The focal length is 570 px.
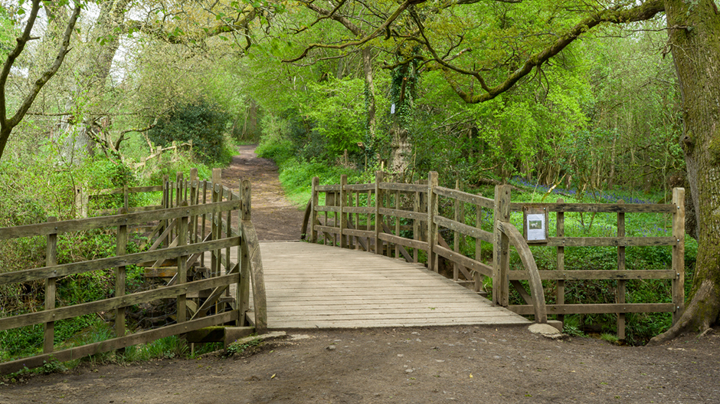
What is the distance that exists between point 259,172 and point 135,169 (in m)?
16.0

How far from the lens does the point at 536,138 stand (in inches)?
823

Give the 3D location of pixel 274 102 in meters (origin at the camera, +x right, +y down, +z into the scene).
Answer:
(-4.85, -5.65, 32.19)

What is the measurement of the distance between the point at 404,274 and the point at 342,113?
14.6 m

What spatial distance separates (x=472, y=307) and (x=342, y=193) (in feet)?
19.3

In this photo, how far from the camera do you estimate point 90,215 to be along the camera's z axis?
407 inches

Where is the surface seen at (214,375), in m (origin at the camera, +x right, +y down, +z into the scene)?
(-1.37, 1.63, 5.34)

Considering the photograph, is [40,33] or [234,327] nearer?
[234,327]

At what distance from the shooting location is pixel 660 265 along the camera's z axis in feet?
34.5

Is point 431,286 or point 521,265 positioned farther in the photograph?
point 521,265

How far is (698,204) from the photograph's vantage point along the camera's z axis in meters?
7.86

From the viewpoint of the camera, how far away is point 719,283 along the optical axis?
731 cm

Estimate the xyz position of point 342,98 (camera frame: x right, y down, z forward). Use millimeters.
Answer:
(-710, -4090, 22412)

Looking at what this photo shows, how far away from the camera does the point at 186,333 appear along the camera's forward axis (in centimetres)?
653

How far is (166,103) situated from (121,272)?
59.4 ft

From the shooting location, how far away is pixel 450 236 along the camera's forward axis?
12284 mm

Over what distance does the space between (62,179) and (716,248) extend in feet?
33.8

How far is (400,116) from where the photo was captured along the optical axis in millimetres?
15141

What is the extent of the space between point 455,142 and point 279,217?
23.8 ft

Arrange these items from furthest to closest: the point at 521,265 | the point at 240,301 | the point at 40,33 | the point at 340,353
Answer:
the point at 40,33 > the point at 521,265 > the point at 240,301 > the point at 340,353

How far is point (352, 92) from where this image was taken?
22174 mm

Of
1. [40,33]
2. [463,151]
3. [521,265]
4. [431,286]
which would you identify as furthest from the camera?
[463,151]

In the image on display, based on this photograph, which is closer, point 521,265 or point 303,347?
point 303,347
